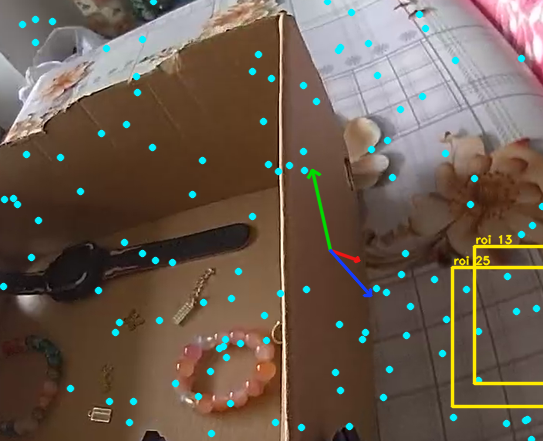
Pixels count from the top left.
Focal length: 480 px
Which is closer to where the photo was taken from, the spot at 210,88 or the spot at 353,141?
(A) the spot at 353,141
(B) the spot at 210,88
(B)
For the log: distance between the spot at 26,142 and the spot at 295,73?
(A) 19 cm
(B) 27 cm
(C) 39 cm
(A)
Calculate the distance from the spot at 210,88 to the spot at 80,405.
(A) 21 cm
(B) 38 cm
(A)
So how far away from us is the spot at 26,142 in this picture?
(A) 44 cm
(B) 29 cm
(B)
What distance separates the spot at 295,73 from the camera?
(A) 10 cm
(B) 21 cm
(B)
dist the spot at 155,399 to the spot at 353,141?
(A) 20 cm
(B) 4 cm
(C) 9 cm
(A)
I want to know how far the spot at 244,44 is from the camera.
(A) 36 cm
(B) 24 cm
(B)
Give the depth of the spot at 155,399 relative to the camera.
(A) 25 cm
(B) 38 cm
(A)
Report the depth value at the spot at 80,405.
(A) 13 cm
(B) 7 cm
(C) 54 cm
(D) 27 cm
(D)
